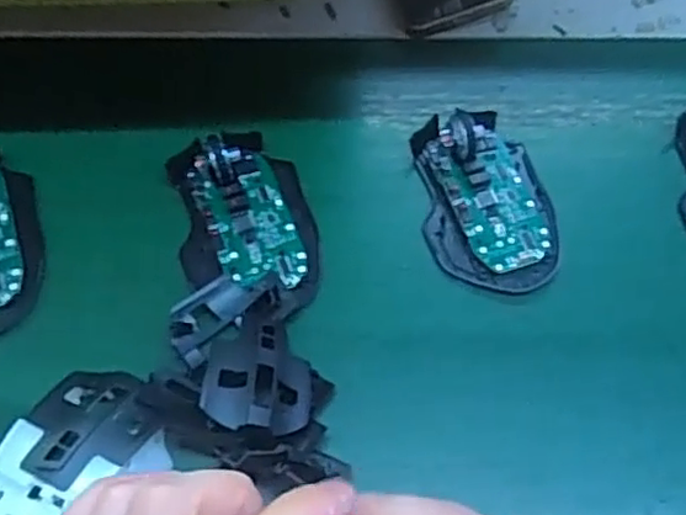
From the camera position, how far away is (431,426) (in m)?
0.382

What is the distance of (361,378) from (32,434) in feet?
0.519

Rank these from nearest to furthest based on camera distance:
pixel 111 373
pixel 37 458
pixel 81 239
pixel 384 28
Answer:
pixel 37 458 < pixel 111 373 < pixel 81 239 < pixel 384 28

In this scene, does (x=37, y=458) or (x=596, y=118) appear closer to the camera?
(x=37, y=458)

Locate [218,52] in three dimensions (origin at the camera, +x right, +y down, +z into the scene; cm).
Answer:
(-9.9, -16.4, 64.4)

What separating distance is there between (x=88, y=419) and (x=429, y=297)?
7.24 inches

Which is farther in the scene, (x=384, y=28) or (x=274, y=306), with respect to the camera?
(x=384, y=28)

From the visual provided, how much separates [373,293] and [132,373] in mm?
132

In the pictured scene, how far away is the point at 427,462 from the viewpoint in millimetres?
373

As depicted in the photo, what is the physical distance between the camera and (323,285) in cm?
42.2

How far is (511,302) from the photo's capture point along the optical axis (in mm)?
415

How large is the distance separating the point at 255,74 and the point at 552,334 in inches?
14.15

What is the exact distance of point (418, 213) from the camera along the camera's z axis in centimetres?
44.4

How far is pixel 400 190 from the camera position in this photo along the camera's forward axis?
1.488ft

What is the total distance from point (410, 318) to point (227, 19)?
0.812 ft

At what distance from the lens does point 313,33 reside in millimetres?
524

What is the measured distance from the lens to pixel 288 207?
1.450ft

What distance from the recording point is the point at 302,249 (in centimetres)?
42.6

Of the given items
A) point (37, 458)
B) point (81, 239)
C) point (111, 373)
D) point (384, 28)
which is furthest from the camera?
point (384, 28)

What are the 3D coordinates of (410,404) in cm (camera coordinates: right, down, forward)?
(3.6, 7.7, 38.9)

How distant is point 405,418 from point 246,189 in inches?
6.28

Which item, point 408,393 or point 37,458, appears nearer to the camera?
point 37,458

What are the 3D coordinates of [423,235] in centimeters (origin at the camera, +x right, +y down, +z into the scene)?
(4.7, -1.2, 43.6)
